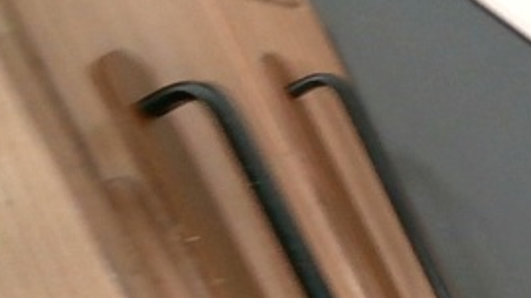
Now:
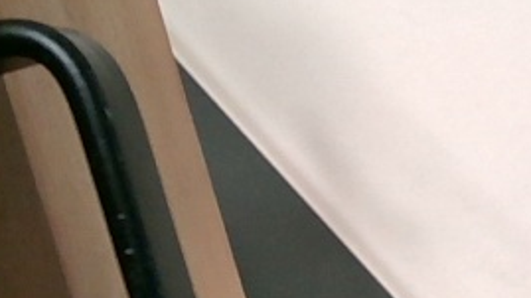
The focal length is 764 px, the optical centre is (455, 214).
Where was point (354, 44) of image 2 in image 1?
out of view
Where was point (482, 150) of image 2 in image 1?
out of view
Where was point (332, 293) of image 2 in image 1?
out of view
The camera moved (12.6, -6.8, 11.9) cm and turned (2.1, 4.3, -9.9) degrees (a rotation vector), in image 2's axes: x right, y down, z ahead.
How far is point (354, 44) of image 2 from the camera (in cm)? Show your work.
Match in image 1: out of view, so can't triangulate
Estimated depth ≈ 39.3 cm
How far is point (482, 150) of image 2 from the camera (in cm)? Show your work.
Match in image 1: out of view, so can't triangulate
Estimated depth ≈ 39.2 cm
